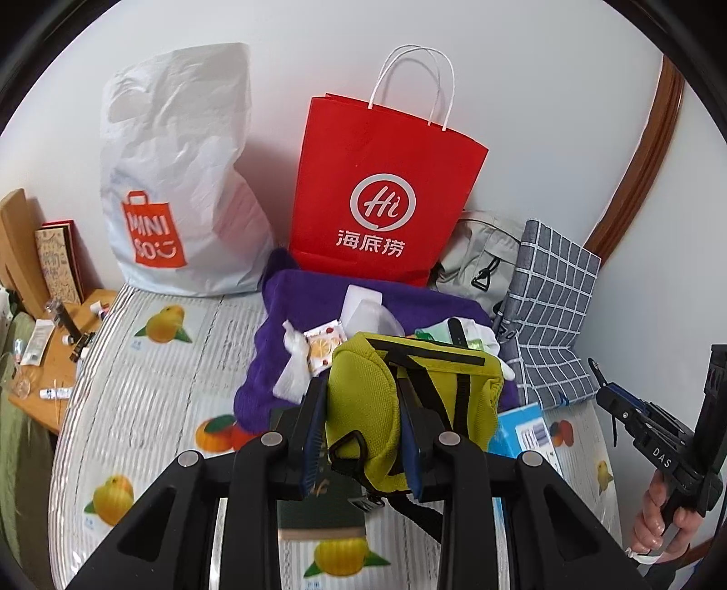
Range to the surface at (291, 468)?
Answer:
0.068 metres
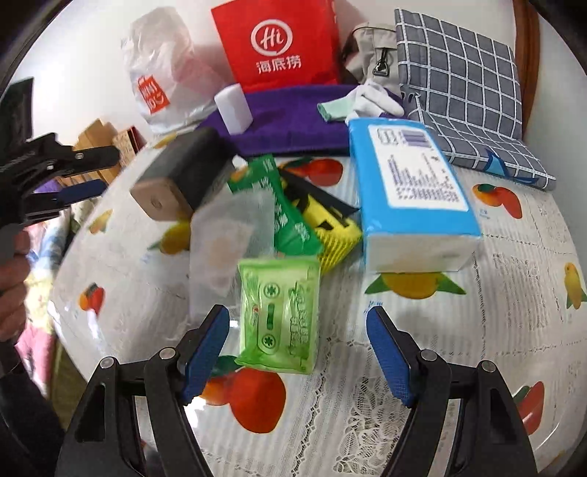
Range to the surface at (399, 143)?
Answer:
0.173 metres
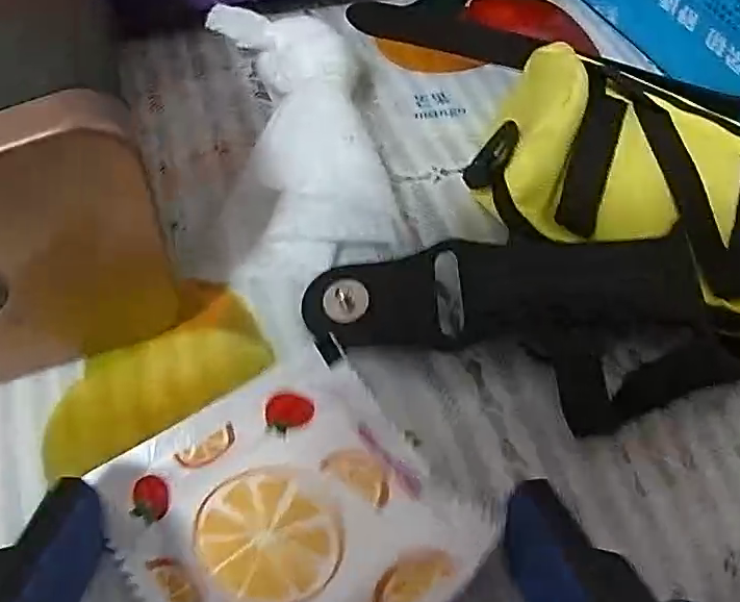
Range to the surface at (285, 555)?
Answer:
0.107 metres
